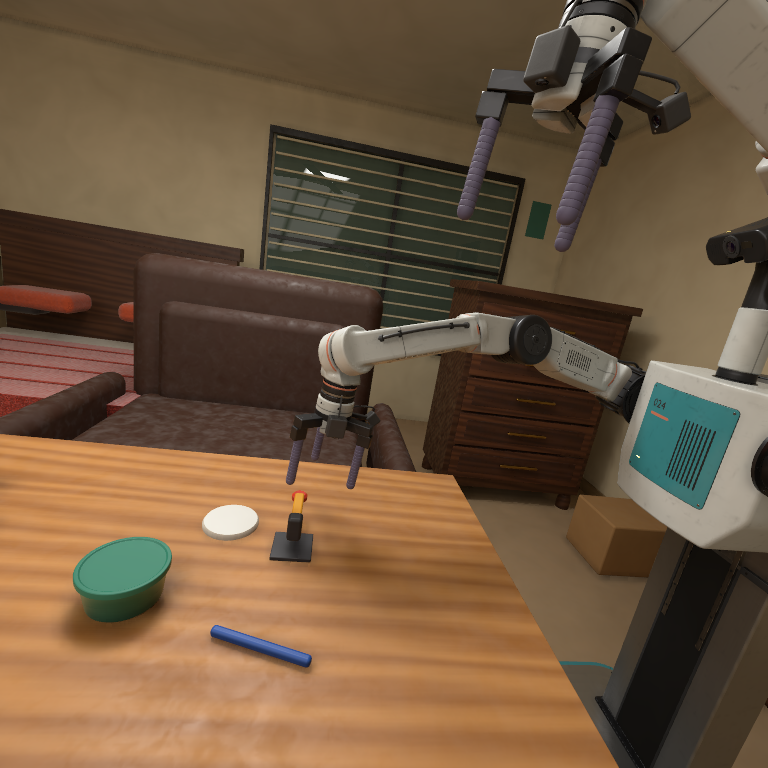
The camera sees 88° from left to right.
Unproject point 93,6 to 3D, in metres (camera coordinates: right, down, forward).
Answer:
(-1.854, -2.409, 2.542)

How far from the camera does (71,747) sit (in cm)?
38.9

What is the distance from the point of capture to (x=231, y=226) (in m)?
3.391

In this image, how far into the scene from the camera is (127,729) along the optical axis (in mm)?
411

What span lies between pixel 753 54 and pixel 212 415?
175.6cm

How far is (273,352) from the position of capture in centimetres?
180.4

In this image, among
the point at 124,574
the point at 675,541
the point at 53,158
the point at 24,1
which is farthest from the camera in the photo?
the point at 53,158

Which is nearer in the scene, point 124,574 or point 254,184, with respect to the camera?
point 124,574

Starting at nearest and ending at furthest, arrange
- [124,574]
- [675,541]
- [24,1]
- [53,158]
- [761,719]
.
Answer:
1. [124,574]
2. [675,541]
3. [761,719]
4. [24,1]
5. [53,158]

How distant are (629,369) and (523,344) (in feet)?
1.031

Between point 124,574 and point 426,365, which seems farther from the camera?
point 426,365

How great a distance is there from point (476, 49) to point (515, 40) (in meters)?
0.239

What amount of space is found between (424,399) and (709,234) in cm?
247.7

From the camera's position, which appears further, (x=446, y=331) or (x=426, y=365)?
(x=426, y=365)

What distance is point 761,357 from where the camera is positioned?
72.2 cm

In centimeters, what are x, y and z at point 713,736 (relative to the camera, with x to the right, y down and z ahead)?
(71.1, 76.0, 85.9)

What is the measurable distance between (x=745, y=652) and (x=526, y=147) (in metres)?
3.779

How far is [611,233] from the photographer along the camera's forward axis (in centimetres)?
313.5

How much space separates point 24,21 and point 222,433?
12.091ft

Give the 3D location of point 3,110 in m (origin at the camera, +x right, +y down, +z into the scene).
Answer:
(-2.869, -2.062, 3.004)

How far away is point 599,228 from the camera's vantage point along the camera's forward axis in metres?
3.289

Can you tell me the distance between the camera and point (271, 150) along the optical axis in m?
3.234

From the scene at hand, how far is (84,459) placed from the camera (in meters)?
0.883
